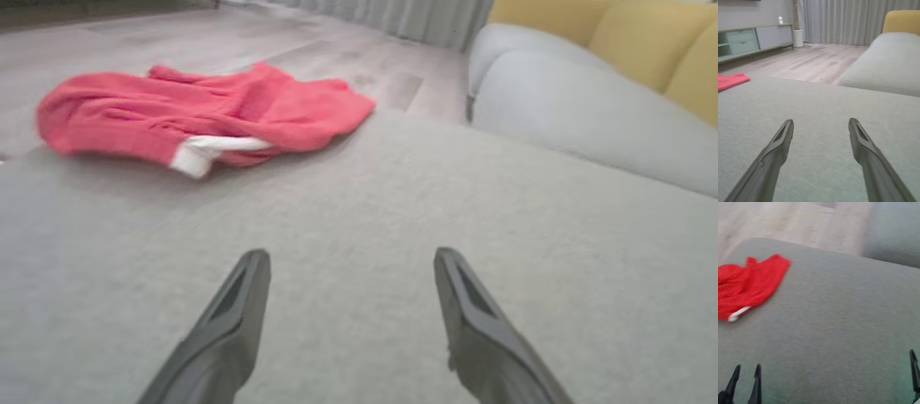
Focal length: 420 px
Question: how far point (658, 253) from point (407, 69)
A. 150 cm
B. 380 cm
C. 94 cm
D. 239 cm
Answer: D.

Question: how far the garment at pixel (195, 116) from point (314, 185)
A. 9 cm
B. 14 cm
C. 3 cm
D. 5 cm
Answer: A.

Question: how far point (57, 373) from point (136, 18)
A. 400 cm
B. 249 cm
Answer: B.

